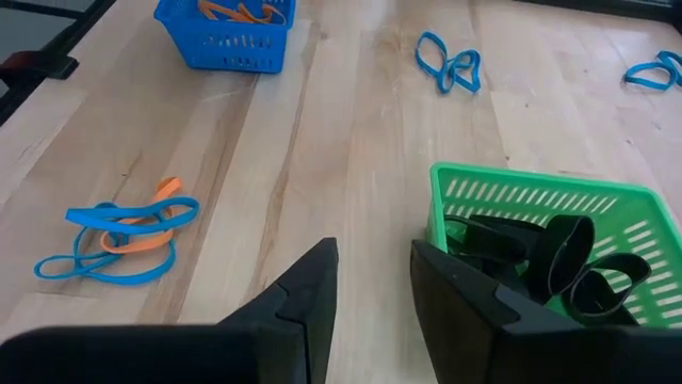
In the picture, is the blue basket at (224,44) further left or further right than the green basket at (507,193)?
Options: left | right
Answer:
left
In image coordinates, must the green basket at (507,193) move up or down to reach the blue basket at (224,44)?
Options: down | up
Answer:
up
